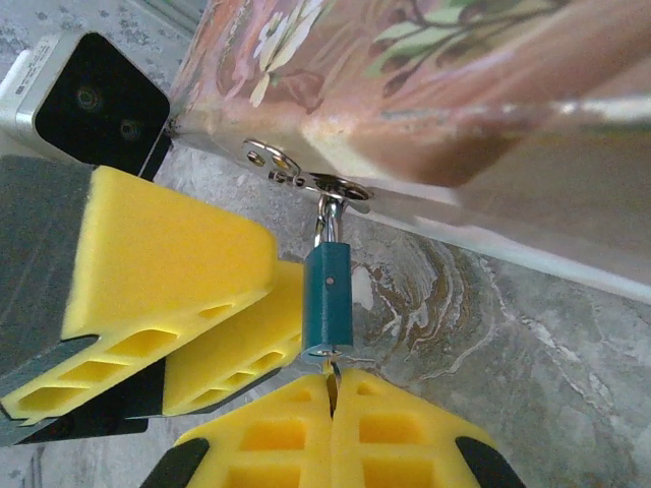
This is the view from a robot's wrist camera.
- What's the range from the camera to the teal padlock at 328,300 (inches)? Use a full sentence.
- The estimated depth of the teal padlock at 328,300 from the camera is 3.5in.
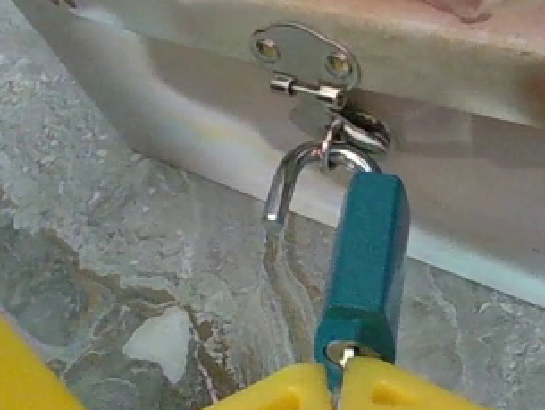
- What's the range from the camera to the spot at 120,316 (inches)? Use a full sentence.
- The estimated depth of the spot at 120,316 from the camera is 7.9in.
